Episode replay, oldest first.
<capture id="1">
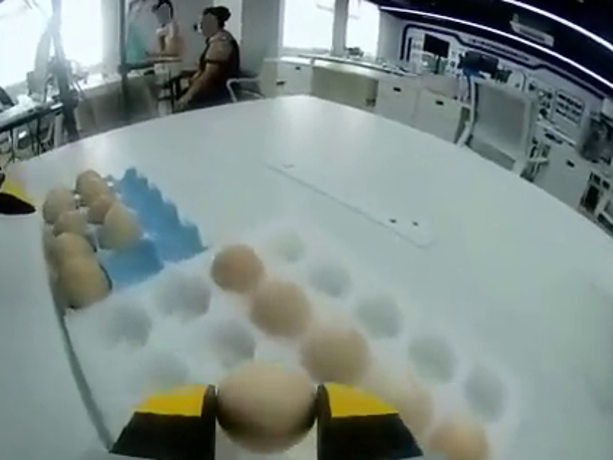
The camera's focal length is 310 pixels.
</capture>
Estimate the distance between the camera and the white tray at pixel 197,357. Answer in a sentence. The distance between the lens and the white tray at pixel 197,357 is 17.7 cm.
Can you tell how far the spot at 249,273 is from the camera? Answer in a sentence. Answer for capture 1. Seen from the camera, the spot at 249,273 lies at a depth of 22.9 cm.
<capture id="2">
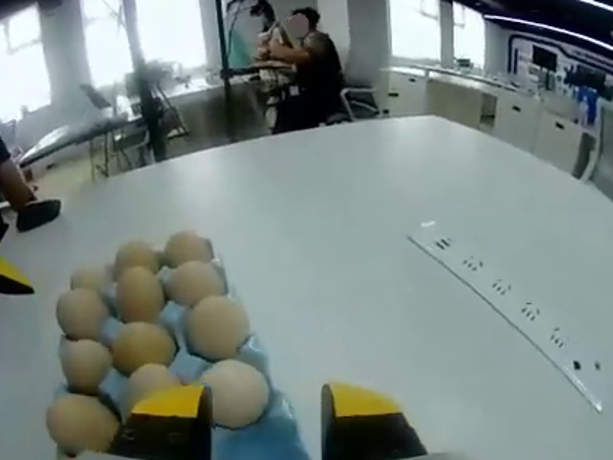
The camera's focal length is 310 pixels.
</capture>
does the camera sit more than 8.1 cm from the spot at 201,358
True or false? true
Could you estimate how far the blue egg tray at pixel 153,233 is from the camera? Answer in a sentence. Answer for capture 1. The distance between the lens and the blue egg tray at pixel 153,233 is 26.6 cm.
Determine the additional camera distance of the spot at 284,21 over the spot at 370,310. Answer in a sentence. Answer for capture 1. The additional distance from the camera to the spot at 284,21, beyond the spot at 370,310, is 413.1 cm.
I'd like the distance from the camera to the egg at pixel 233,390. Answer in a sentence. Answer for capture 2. The egg at pixel 233,390 has a depth from the camera of 13.9 cm.
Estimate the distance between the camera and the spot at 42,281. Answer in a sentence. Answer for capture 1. In camera coordinates, the spot at 42,281 has a depth of 23.0 cm.
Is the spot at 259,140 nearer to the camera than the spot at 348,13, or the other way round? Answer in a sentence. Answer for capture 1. Comparing the spot at 348,13 with the spot at 259,140, the nearer to the camera is the spot at 259,140.
